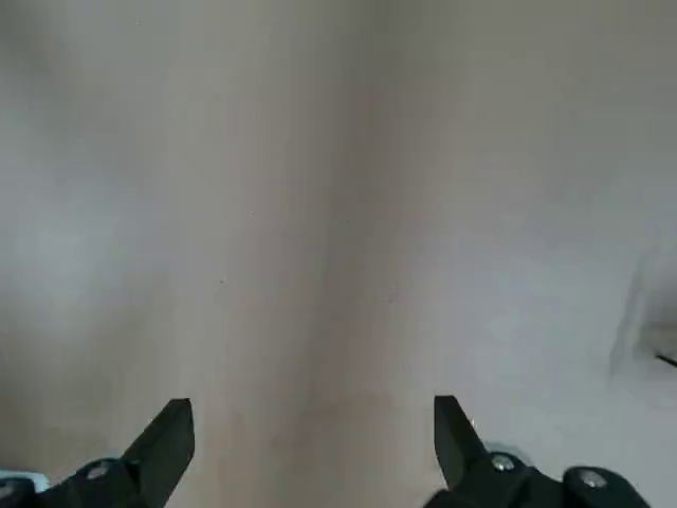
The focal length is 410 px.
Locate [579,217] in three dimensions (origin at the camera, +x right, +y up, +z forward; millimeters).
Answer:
(267, 43, 454)

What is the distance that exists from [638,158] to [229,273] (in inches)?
18.47

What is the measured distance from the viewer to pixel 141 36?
0.419 m

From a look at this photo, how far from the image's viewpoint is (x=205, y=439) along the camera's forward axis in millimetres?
489

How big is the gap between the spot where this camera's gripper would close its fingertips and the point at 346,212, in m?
0.312

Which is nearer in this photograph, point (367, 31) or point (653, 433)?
point (367, 31)

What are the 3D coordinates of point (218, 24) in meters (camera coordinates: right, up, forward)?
(-0.125, 0.238, 0.419)

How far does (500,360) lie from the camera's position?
18.87 inches

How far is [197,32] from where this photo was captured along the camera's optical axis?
420 mm

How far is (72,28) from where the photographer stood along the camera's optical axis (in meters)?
0.417

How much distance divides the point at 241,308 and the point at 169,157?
0.183m

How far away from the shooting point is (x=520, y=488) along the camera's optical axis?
8.7 centimetres

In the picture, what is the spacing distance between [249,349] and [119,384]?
0.525ft

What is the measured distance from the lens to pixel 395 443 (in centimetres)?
49.3

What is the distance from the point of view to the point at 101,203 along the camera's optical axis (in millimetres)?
445

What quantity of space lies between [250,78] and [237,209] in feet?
0.450

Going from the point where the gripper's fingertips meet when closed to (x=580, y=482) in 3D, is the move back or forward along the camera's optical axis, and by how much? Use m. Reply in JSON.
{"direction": "back", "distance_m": 0.068}

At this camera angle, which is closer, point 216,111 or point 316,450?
point 216,111

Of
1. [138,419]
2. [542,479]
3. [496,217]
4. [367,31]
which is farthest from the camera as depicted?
[138,419]

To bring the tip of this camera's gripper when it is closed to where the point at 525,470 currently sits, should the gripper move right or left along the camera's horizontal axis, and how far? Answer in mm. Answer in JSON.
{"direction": "right", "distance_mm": 51}

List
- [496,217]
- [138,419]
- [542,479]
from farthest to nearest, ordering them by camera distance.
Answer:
[138,419] → [496,217] → [542,479]

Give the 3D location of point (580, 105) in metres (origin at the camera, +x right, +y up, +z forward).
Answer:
(0.258, 0.161, 0.436)

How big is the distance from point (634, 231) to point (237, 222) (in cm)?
44.4

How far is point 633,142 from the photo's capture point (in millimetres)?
443

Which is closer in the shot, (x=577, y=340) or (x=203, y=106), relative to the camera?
(x=203, y=106)

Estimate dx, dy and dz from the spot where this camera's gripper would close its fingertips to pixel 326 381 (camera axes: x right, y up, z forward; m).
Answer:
(-0.007, -0.093, 0.325)

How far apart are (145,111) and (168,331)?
9.57 inches
